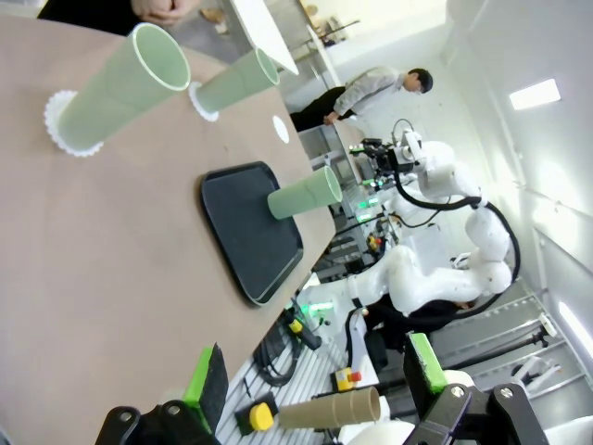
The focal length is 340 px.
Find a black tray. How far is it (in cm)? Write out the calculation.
Position in the image: (243, 232)
Edge pixels: (228, 169), (279, 286)
Span in pixels = sqrt((279 - 228)^2 + (286 - 169)^2) = 128 px
Actual span ≈ 26.1 cm
Distance = focal length * actual span / span in pixels = 340 * 26.1 / 128 = 69.3 cm
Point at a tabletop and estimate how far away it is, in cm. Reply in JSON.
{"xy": [111, 269], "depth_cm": 35.3}
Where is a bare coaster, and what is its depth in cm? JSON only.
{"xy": [281, 129], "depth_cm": 108.1}
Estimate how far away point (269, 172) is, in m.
0.84
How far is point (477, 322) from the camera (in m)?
3.92
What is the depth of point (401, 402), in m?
3.17
